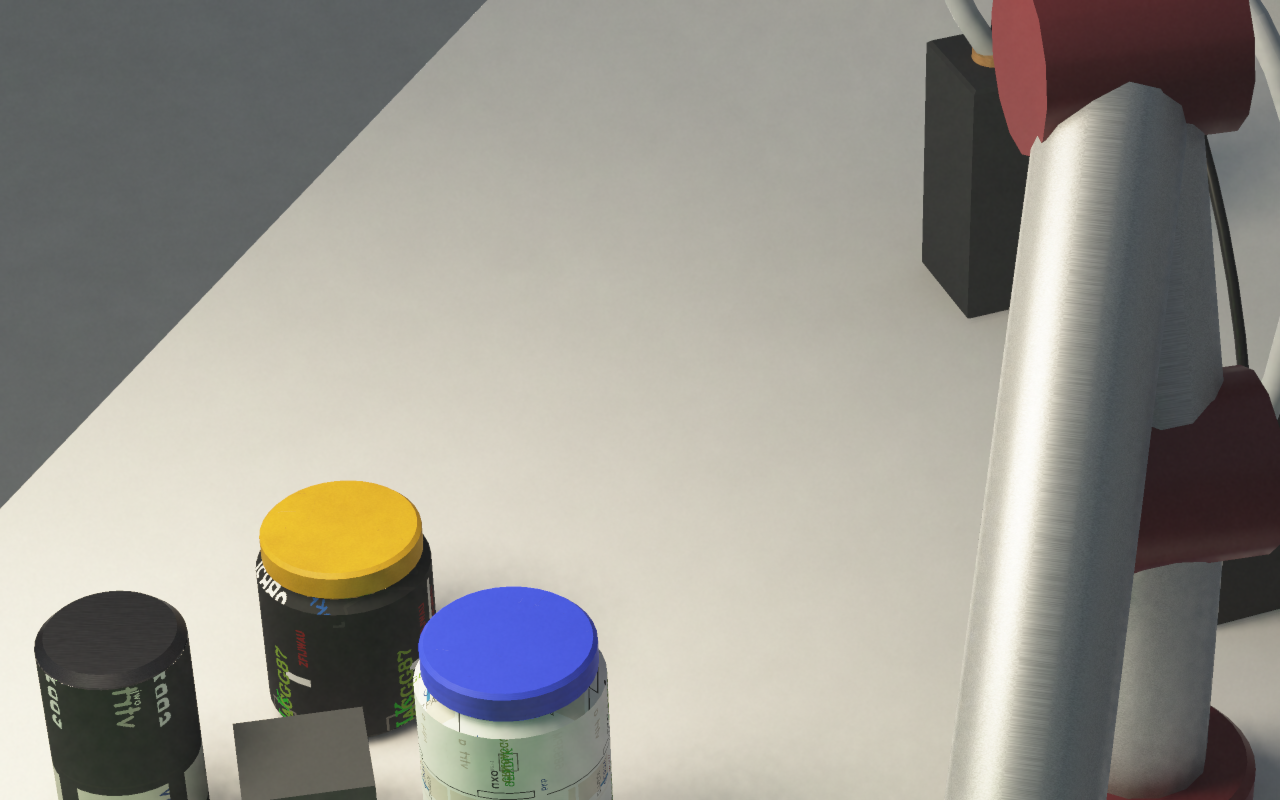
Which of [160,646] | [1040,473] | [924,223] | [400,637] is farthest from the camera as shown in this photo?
[924,223]

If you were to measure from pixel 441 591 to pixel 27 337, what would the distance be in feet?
5.827

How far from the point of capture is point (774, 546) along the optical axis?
1.752m

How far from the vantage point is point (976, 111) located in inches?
72.34

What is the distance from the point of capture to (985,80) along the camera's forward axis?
72.46 inches

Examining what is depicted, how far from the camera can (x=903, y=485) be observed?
5.877ft

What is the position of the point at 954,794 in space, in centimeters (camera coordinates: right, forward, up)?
(12.1, 135.3, -15.2)

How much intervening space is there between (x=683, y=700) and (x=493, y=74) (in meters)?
0.608

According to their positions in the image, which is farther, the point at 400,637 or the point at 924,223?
the point at 924,223

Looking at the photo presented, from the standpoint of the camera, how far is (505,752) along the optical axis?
1456 mm

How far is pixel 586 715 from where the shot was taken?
1.466m

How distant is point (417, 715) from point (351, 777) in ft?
0.212

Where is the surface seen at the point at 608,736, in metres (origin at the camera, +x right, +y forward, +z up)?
(-0.013, 1.497, -0.143)

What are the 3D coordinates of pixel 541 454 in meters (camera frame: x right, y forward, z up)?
(-0.051, 1.822, -0.028)

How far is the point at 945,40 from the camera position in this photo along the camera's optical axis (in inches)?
73.88

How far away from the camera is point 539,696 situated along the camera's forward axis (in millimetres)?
1447

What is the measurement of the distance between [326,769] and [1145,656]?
35.8 centimetres

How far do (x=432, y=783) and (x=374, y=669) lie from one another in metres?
0.132

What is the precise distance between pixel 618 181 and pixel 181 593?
43.5 cm

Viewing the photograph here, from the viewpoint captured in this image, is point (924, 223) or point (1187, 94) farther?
point (924, 223)

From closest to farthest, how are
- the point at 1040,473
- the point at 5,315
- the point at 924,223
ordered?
the point at 1040,473 → the point at 924,223 → the point at 5,315

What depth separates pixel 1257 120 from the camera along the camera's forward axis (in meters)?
2.078
